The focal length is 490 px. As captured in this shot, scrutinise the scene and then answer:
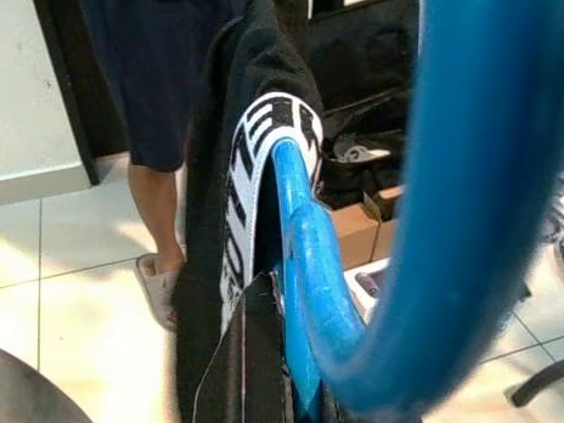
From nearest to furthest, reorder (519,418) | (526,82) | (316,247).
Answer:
(526,82)
(316,247)
(519,418)

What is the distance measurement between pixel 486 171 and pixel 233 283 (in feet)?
0.310

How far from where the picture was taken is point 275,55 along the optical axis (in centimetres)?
17.7

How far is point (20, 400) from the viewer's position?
1.336 ft

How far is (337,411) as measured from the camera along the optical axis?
0.066 m

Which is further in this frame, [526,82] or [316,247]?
[316,247]

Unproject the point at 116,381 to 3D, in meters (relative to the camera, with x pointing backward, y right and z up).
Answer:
(-1.030, -0.360, -0.368)

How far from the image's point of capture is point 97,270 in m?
1.249

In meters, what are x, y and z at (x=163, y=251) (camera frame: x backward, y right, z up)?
(-1.190, -0.293, -0.097)

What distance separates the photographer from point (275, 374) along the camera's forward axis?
0.234 ft

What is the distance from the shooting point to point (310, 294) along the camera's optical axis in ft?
0.218

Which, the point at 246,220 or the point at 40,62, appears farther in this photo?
the point at 40,62

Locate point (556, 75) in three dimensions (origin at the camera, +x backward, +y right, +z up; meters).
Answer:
(-0.055, 0.029, 0.014)

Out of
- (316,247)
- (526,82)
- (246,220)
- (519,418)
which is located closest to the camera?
(526,82)

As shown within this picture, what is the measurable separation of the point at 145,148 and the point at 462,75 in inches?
35.94

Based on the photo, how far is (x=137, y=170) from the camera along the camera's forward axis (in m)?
1.011

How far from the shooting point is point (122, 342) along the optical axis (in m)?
1.102

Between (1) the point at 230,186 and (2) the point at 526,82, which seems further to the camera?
(1) the point at 230,186

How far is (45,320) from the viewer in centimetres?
113.0

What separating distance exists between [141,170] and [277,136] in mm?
928

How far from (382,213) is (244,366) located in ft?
3.568

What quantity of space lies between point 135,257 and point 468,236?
1.306 m

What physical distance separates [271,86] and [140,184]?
92.7 cm
